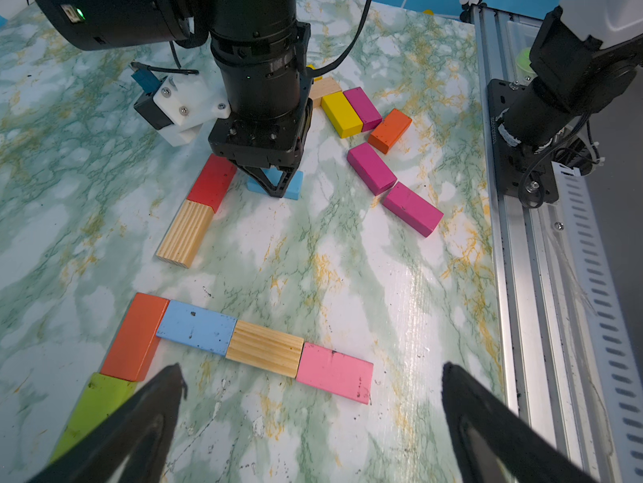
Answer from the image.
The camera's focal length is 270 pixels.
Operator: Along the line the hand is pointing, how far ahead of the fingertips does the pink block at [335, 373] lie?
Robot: Close to 0.083 metres.
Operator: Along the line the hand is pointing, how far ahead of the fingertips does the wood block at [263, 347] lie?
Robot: Close to 0.095 metres.
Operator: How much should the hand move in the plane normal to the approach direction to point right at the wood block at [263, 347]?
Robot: Aligning the claw with the wood block at [263, 347] in the end effector's frame takes 0.036 metres to the left and 0.097 metres down.
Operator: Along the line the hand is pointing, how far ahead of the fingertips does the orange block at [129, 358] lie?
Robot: Close to 0.084 metres.
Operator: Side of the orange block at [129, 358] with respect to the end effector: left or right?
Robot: Should be left.
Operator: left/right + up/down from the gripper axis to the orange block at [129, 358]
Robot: The gripper should go 0.139 metres to the left and 0.094 metres down.
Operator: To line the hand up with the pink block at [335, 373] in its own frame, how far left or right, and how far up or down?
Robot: The in-plane displacement from the gripper axis to the pink block at [335, 373] amounts to 0.024 metres to the right and 0.111 metres down.
